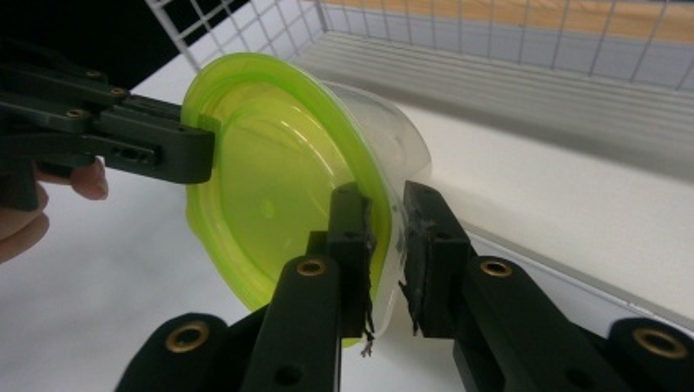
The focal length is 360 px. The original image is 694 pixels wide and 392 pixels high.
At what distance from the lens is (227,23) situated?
50.4cm

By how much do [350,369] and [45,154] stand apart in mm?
173

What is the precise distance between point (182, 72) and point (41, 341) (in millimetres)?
329

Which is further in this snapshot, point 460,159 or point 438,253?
point 460,159

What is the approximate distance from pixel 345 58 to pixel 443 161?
0.170m

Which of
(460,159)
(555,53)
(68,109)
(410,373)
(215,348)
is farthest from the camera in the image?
(555,53)

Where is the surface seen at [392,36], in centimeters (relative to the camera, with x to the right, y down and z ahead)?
(4.6, -15.9, 35.4)

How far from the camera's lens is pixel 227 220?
0.526 feet

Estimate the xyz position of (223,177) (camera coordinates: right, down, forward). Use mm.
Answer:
(-54, -8, 156)

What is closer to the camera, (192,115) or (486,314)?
(486,314)

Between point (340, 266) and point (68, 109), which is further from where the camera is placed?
point (68, 109)

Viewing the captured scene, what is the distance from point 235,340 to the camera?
6.2 cm

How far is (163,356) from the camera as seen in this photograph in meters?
0.053

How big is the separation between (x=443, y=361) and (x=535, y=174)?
0.127 metres

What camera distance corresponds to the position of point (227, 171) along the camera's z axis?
154 millimetres

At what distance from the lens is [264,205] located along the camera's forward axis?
14.2 centimetres

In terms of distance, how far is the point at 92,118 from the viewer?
14.1 cm

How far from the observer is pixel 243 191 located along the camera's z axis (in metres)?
0.149

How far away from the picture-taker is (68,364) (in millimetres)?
242

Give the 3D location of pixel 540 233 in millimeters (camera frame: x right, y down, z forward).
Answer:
(109, 21, 200)

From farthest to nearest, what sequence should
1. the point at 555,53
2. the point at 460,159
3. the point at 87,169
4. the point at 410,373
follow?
the point at 555,53 > the point at 460,159 > the point at 410,373 > the point at 87,169

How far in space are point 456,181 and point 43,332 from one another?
321 millimetres

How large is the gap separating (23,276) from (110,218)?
0.082m
